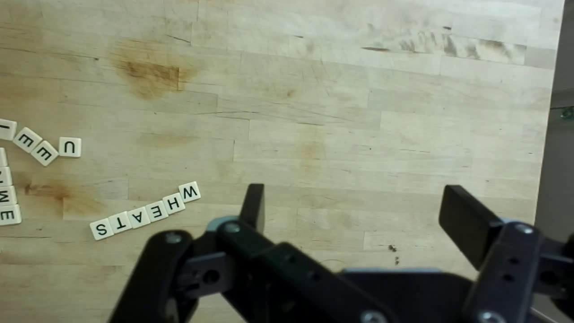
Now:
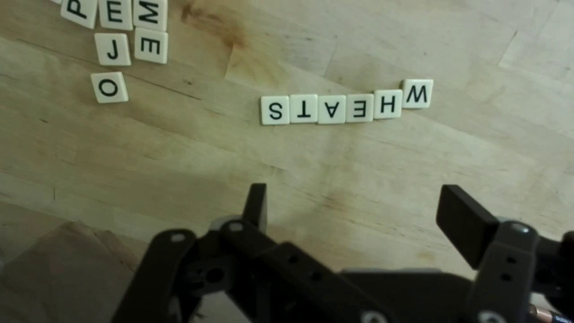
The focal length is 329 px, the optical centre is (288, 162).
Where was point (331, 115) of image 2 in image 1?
[139, 220]
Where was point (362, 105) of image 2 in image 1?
[157, 209]
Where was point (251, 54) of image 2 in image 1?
[76, 200]
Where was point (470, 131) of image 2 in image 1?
[236, 202]
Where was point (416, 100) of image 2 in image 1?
[190, 195]
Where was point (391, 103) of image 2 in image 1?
[175, 202]
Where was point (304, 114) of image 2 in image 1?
[121, 225]
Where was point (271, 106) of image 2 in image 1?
[98, 227]
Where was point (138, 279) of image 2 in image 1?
on the gripper
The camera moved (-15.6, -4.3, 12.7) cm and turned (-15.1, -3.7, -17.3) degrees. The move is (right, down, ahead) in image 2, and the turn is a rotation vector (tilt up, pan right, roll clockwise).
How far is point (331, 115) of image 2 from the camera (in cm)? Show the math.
Same point in image 1: (139, 220)
Lens distortion: small
Without the rotation = (139, 220) rotated by (15.1, 3.7, 17.3) degrees = (166, 91)
Disparity in x = 166 - 331 = -165 px
Pixels from centre = 166 - 288 = -122 px
Depth = (focal length × move right - pixels from centre × move ahead) / disparity = (329 × (-15.6) - (-122) × 12.7) / (-165) = (-5132.4 - (-1549.4)) / (-165) = -3583 / (-165) = 21.7 cm
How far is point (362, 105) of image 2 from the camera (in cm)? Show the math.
Same point in image 1: (157, 209)
Lens distortion: small
Without the rotation = (157, 209) rotated by (15.1, 3.7, 17.3) degrees = (184, 85)
Disparity in x = 184 - 362 = -178 px
Pixels from centre = 184 - 288 = -104 px
Depth = (focal length × move right - pixels from centre × move ahead) / disparity = (329 × (-15.6) - (-104) × 12.7) / (-178) = (-5132.4 - (-1320.8)) / (-178) = -3811.6 / (-178) = 21.4 cm
